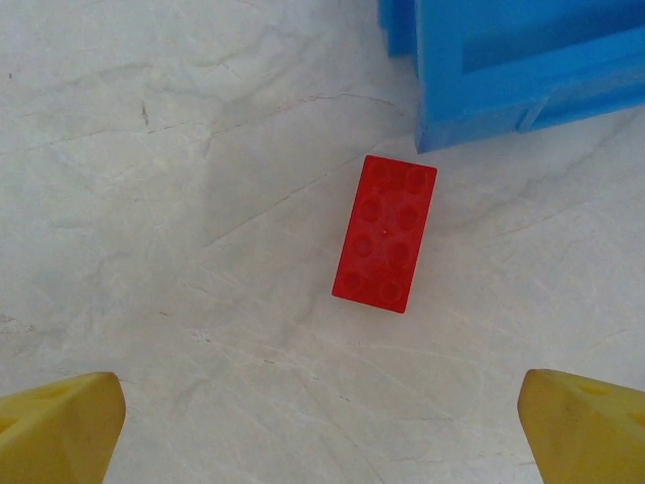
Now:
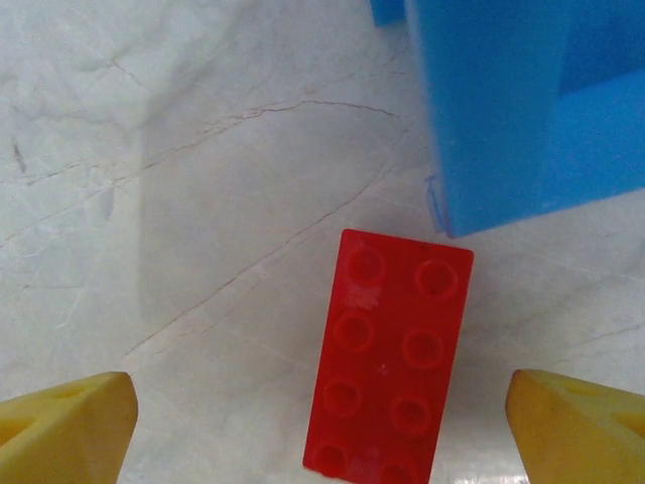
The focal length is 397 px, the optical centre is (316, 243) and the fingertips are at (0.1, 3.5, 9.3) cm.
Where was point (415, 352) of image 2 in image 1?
[405, 217]
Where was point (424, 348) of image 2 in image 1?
[410, 214]
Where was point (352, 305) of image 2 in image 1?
[369, 193]
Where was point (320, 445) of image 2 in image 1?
[346, 274]
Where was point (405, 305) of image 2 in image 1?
[399, 193]
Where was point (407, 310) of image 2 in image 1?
[400, 195]
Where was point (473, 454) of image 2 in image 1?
[434, 305]
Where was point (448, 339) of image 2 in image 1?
[423, 209]
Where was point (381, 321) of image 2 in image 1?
[386, 201]
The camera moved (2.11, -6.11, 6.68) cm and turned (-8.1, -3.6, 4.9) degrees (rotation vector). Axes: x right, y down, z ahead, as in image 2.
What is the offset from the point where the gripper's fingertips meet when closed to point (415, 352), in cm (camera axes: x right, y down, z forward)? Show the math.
In image 1: (405, 217)
Lens distortion: small
Without the rotation = (405, 217) rotated by (8.1, 3.6, -4.9) degrees = (429, 150)
Disparity in y = 150 − 352 = -202 px
Pixels from centre = 150 − 243 = -93 px
Depth = (focal length × move down − pixels from centre × move ahead) / disparity = (397 × (-6.11) − (-93) × 6.68) / (-202) = (-2425.67 − (-621.24)) / (-202) = -1804.43 / (-202) = 8.9 cm
Right of the camera = (x − centre x) × depth / focal length = (415 − 316) × 8.9 / 397 = 2.2 cm
Down from the camera = (y − centre y) × depth / focal length = (352 − 243) × 8.9 / 397 = 2.4 cm
From the fingertips = (right, down, depth) − fingertips = (2.2, 2.4, 8.9) − (0.1, 3.5, 9.3) = (2.1, -1.1, -0.4) cm
Between the fingers? maybe
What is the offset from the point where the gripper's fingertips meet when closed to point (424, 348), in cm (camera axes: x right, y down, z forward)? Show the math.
In image 1: (410, 214)
Lens distortion: small
Without the rotation = (410, 214) rotated by (8.1, 3.6, -4.9) degrees = (434, 146)
Disparity in y = 146 − 348 = -202 px
Pixels from centre = 146 − 243 = -97 px
Depth = (focal length × move down − pixels from centre × move ahead) / disparity = (397 × (-6.11) − (-97) × 6.68) / (-202) = (-2425.67 − (-647.96)) / (-202) = -1777.71 / (-202) = 8.8 cm
Right of the camera = (x − centre x) × depth / focal length = (424 − 316) × 8.8 / 397 = 2.4 cm
Down from the camera = (y − centre y) × depth / focal length = (348 − 243) × 8.8 / 397 = 2.3 cm
From the fingertips = (right, down, depth) − fingertips = (2.4, 2.3, 8.8) − (0.1, 3.5, 9.3) = (2.3, -1.2, -0.5) cm
Between the fingers? maybe
